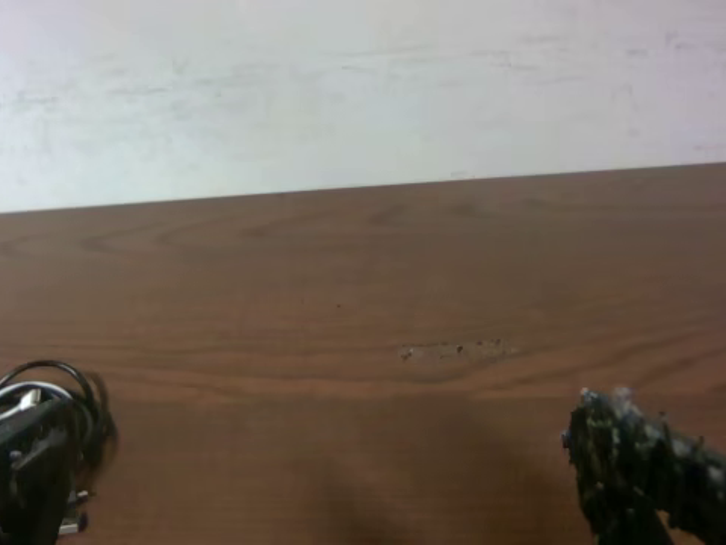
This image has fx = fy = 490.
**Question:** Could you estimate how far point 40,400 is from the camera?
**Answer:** 29.8 cm

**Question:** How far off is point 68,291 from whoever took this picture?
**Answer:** 44.8 cm

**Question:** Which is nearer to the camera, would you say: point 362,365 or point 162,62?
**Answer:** point 362,365

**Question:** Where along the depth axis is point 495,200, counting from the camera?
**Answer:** 54.8 cm

